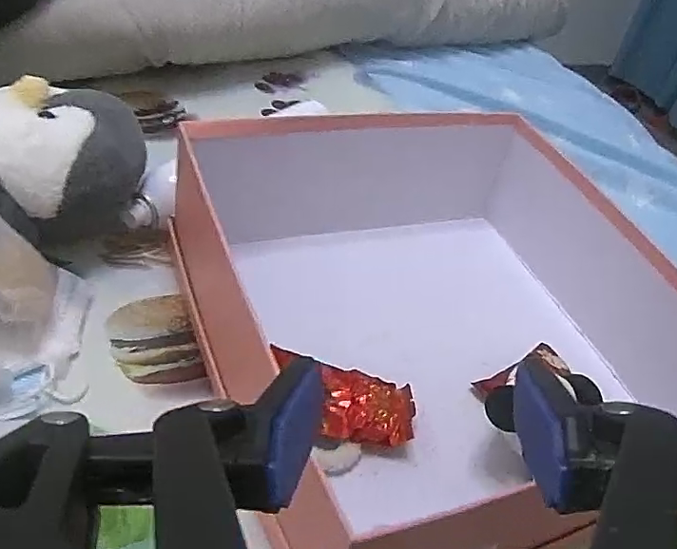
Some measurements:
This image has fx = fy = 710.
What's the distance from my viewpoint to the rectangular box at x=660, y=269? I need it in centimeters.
Somewhere near 48.1 centimeters.

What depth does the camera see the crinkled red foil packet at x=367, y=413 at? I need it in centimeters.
Roughly 45.0 centimeters from the viewpoint.

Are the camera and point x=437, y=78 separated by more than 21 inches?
yep

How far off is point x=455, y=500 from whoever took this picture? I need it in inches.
Looks like 17.2 inches.

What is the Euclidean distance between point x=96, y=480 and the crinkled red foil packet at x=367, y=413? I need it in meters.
About 0.363 meters, straight-line.

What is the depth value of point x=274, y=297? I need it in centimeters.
Maybe 55.4 centimeters.

